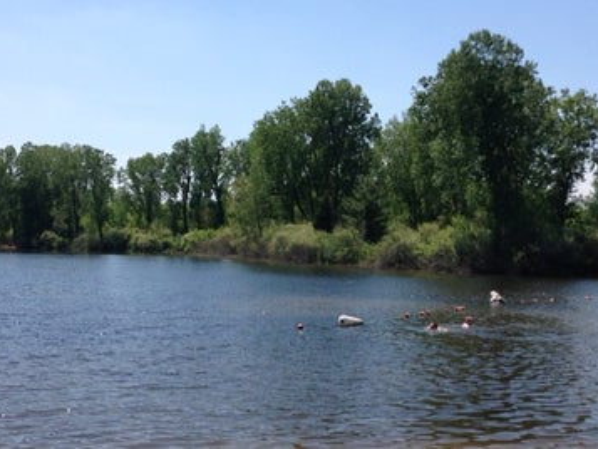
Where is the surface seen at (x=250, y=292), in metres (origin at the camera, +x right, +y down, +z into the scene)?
(-3.05, 4.26, 53.21)

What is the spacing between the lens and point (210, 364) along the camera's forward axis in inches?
1017

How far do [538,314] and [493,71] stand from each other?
129ft

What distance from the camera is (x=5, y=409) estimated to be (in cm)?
1912

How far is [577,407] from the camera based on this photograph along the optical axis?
69.2ft

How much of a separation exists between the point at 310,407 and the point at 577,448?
244 inches

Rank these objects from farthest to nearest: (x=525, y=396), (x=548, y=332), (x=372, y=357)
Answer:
(x=548, y=332), (x=372, y=357), (x=525, y=396)

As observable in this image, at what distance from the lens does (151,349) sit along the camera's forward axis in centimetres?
2850

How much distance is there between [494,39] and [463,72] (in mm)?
4274

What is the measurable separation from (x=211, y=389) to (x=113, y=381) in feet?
9.22

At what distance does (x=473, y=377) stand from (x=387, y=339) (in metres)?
7.91

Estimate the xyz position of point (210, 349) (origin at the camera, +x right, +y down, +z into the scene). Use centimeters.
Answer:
(-301, 424, 2875)

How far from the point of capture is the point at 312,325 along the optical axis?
118 ft

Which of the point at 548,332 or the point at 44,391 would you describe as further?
the point at 548,332

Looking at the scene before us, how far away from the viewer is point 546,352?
2997cm

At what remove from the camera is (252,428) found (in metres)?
18.2

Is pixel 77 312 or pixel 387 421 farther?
pixel 77 312

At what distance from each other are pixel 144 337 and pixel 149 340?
918 millimetres

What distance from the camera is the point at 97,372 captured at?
2393 centimetres

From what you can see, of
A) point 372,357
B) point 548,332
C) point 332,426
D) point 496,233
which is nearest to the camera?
point 332,426

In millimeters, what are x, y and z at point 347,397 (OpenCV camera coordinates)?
(1239, 4422, 21663)

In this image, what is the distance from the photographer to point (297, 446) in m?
16.8

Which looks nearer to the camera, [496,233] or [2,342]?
[2,342]
